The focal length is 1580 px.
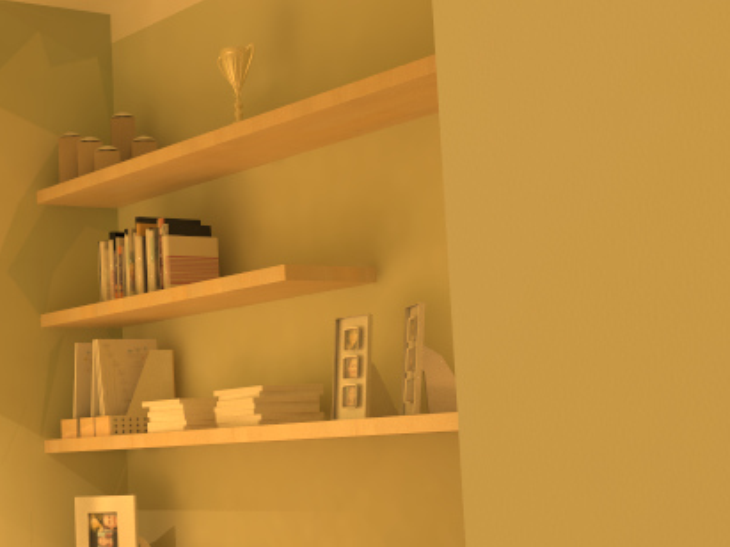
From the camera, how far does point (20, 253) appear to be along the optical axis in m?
4.97

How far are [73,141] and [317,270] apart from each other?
1.32 metres

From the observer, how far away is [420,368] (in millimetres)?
3671

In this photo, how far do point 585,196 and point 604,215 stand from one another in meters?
0.02

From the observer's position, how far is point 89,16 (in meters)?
5.24

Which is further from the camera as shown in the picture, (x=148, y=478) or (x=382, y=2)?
(x=148, y=478)

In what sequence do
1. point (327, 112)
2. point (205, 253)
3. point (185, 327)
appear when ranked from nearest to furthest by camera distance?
point (327, 112)
point (205, 253)
point (185, 327)

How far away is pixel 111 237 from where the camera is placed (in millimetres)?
4826

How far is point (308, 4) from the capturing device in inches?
174

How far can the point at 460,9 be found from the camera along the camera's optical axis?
958 millimetres

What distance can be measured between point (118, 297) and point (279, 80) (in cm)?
84

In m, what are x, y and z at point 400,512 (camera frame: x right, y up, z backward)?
(0.09, -0.61, -4.06)

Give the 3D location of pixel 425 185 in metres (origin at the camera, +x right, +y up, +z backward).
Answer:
(0.15, 0.22, -4.02)

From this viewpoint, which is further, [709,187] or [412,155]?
[412,155]

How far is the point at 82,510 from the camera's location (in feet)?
16.0

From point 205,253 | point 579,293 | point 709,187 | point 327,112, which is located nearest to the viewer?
point 709,187

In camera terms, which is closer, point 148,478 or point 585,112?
point 585,112

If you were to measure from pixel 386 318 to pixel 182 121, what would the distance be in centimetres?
118

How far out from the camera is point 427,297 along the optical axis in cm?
400

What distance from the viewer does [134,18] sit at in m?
5.17

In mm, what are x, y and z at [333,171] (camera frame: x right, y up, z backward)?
(-89, 280, -4314)

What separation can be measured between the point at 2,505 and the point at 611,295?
4.23m

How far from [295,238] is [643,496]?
11.9ft
